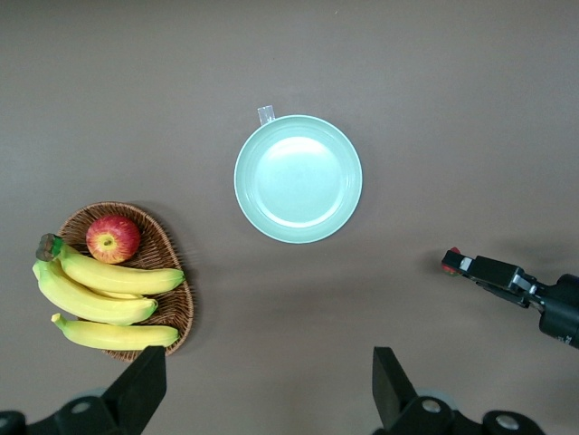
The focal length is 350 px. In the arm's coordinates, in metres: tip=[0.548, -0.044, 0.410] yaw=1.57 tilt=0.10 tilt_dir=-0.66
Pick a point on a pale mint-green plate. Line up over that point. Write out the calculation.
Pale mint-green plate: at (298, 169)
Going straight down, the gripper lands at: (301, 217)
Gap right in the image: about -0.003 m
Gap up in the image: about 0.076 m
Image right, in the arm's axes = (cos(yaw), sin(yaw)) = (cos(1.57), sin(1.57)) = (0.001, 1.000)
Image up, in the arm's axes = (-sin(yaw), cos(yaw)) = (-1.000, 0.001)
Move = gap right * image right + gap up * image up = -0.003 * (0.001, 1.000) + 0.076 * (-1.000, 0.001) = (-0.076, -0.003) m
Goal = tip + move = (0.548, -0.044) + (-0.076, -0.003) = (0.472, -0.047) m
Length of the move = sqrt((-0.076)^2 + (-0.003)^2) = 0.076 m
Lined up to begin with (within 0.02 m)? 0.076 >= 0.02, so no
